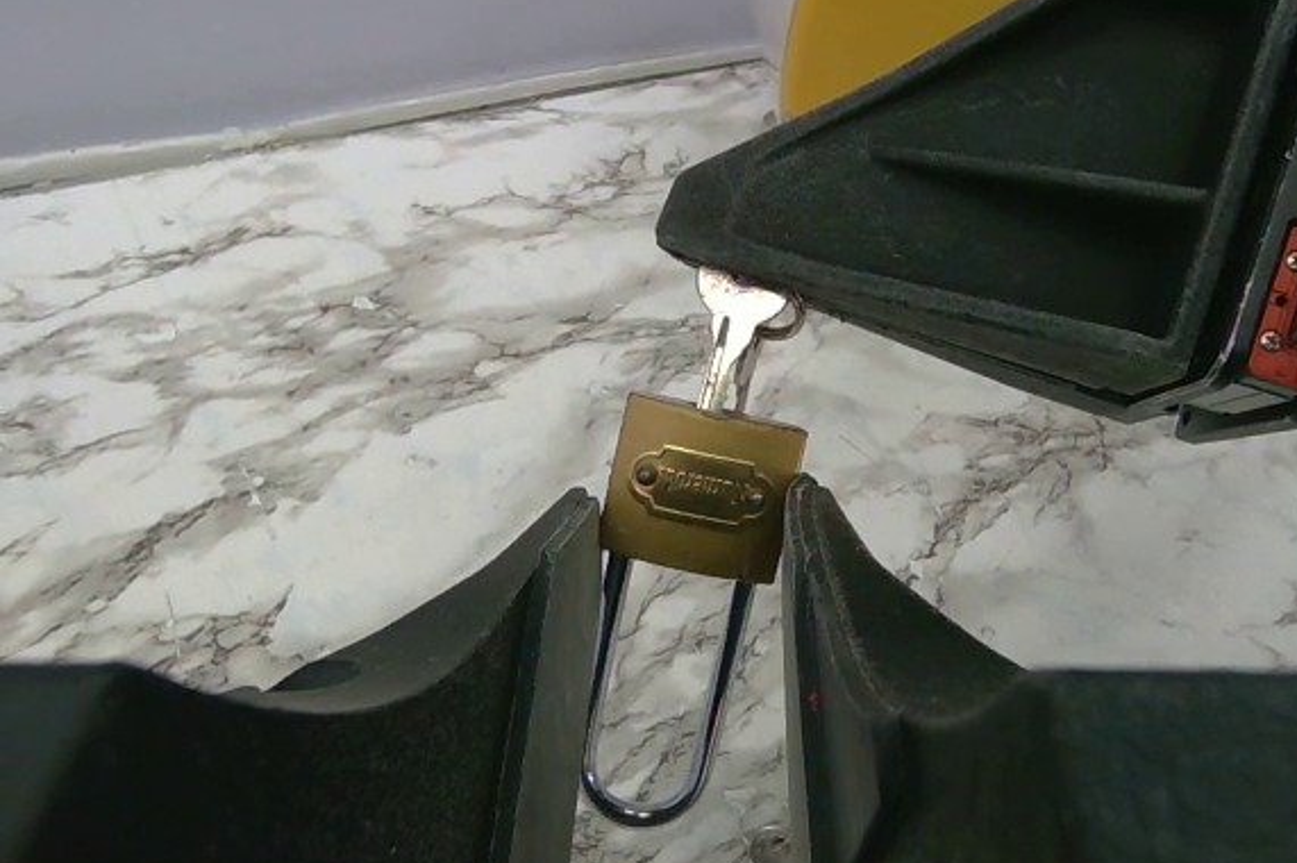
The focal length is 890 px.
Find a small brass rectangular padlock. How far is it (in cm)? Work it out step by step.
Location: (698, 478)
Opposite edges: (684, 569), (718, 413)
Apparent size = sqrt((718 - 684)**2 + (569 - 413)**2) = 160 px
Physical size ~ 2.5 cm
Depth = focal length * physical size / apparent size = 890 * 2.5 / 160 = 13.9 cm
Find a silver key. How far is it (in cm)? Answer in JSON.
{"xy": [743, 307], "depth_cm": 14.8}
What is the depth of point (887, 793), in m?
0.064
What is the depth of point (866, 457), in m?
0.405
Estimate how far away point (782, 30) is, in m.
0.408
